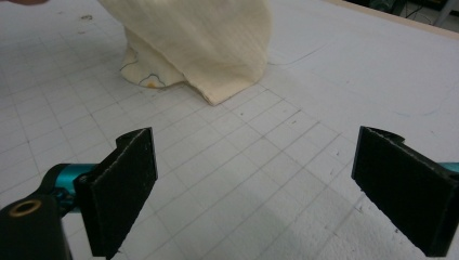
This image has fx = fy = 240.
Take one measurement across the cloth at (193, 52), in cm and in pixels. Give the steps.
Real size ≈ 14.0 cm
Endpoints: (126, 52), (266, 52)
Size in the image = 266 − 126 = 140 px
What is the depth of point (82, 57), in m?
0.269
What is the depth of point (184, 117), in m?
0.199
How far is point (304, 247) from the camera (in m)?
0.127
